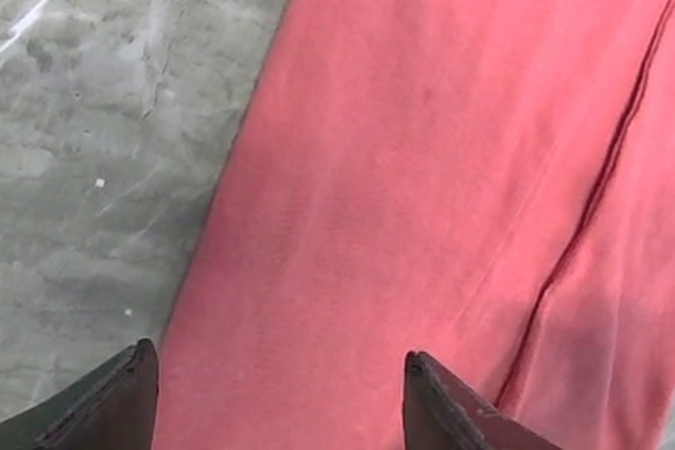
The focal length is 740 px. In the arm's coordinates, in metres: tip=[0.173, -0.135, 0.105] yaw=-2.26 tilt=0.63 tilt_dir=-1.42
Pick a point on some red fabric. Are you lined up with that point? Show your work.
Red fabric: at (568, 46)
Going straight down, the gripper lands at: (152, 215)
Gap right in the image ≈ 0.154 m
Gap up in the image ≈ 0.045 m
Image right, in the arm's axes = (cos(yaw), sin(yaw)) = (cos(-2.26), sin(-2.26)) = (-0.636, -0.772)
Image up, in the arm's axes = (-sin(yaw), cos(yaw)) = (0.772, -0.636)
Move = gap right × image right + gap up × image up = 0.154 × (-0.636, -0.772) + 0.045 × (0.772, -0.636) = (-0.063, -0.148) m
New position = tip + move = (0.173, -0.135) + (-0.063, -0.148) = (0.110, -0.283) m
Distance to move = √((-0.063)² + (-0.148)²) = 0.161 m
Lined up (within 0.02 m)? 0.161 ≥ 0.02, so no
